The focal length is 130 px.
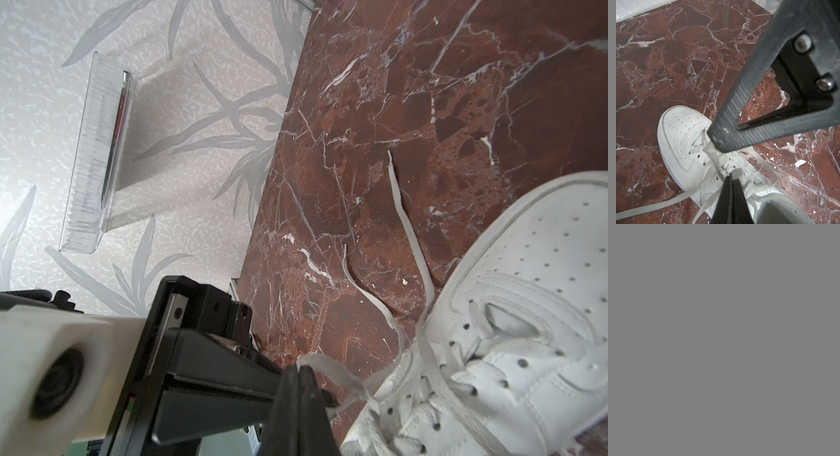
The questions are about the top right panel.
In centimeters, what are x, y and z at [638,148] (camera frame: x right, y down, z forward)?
(-15.7, 6.0, 22.9)

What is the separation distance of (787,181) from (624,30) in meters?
0.512

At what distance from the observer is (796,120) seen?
0.066 meters

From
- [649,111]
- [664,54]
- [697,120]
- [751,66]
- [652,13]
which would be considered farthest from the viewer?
[652,13]

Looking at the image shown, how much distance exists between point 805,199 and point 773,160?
0.083 metres

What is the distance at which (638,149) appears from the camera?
22.8 centimetres

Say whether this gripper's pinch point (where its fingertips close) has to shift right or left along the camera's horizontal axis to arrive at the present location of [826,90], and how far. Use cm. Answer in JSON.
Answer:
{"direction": "right", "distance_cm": 4.7}

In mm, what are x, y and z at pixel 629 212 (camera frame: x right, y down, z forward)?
(-144, 138, 191)

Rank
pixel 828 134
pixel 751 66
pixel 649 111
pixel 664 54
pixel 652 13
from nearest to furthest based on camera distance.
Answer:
pixel 751 66
pixel 649 111
pixel 828 134
pixel 664 54
pixel 652 13

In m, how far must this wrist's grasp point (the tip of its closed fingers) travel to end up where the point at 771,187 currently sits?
0.073

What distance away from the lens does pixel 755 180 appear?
14.2cm

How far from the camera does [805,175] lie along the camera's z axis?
248 millimetres

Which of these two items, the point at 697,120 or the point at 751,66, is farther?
the point at 697,120

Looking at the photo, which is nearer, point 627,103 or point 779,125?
point 779,125

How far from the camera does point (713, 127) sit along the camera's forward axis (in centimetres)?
7.0

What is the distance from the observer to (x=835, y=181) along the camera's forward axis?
0.821ft

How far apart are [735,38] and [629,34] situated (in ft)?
0.923

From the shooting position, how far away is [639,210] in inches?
7.61

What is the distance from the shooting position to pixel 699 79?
307 millimetres

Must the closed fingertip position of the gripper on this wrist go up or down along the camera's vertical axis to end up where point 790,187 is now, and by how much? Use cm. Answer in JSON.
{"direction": "down", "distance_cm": 8.3}

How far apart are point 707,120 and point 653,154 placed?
11.6 cm

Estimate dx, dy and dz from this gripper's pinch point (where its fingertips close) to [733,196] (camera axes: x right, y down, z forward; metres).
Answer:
(0.001, -0.006, -0.023)

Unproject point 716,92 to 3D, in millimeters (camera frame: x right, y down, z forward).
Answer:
(-27, -42, 299)

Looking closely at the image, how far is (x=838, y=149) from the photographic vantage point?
0.282 metres

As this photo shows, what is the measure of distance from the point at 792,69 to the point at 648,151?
0.832 ft

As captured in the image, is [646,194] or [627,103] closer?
[646,194]
